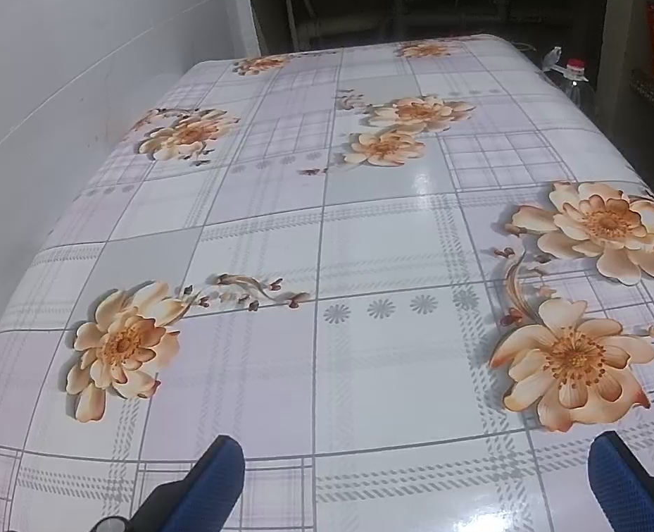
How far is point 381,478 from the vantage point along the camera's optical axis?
0.558 feet

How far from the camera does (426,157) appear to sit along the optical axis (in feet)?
1.170

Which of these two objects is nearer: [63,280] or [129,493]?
[129,493]

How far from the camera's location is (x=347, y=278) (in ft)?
0.868

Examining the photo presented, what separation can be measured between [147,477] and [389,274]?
0.594ft

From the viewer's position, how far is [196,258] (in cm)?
31.0

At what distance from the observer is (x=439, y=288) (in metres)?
0.244

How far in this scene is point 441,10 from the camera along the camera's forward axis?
4.111 feet

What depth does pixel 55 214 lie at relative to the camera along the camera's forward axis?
16.28 inches

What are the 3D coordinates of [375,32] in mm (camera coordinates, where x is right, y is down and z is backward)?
(136, -871, -1435)

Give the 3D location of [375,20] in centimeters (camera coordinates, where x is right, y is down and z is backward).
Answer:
(13.0, -90.5, -140.7)

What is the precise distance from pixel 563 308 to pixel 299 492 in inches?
6.73

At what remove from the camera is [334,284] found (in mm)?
263

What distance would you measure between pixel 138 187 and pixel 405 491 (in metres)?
0.379

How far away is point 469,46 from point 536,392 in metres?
0.622

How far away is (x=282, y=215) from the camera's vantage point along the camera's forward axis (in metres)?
0.328

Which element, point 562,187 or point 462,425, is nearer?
point 462,425

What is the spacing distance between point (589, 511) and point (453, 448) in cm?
6.8

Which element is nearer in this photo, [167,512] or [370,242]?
[167,512]

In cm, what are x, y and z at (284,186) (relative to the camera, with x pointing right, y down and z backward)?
(-3.7, -6.7, -36.0)

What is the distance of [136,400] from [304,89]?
17.60 inches

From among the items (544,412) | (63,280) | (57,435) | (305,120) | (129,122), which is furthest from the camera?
(129,122)

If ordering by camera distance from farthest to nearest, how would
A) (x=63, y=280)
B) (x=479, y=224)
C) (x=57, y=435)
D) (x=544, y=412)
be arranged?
(x=63, y=280) > (x=479, y=224) > (x=57, y=435) > (x=544, y=412)
